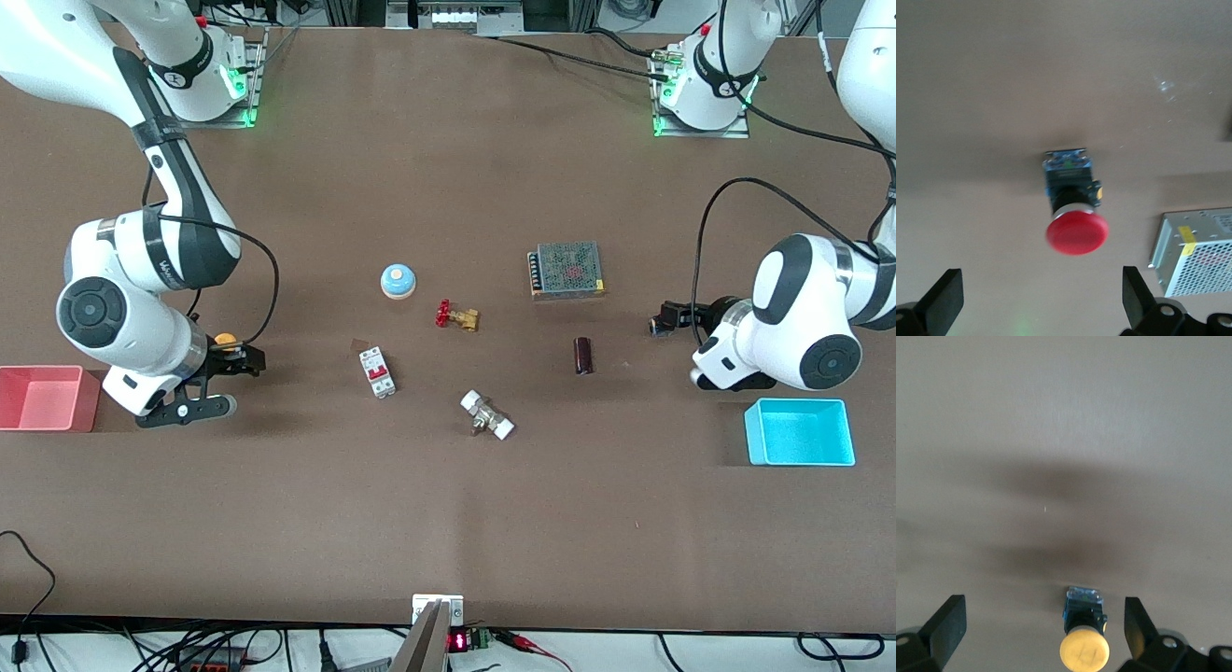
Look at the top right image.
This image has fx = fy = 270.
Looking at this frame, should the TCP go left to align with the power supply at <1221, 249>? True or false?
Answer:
false
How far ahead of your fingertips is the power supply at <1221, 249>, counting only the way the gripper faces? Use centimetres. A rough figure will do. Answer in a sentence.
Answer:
For the fingertips to be even with the power supply at <1221, 249>, the arm must advance 8 cm.
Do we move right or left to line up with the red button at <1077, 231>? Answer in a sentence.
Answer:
To bring the tool in line with the red button at <1077, 231>, nudge it right.
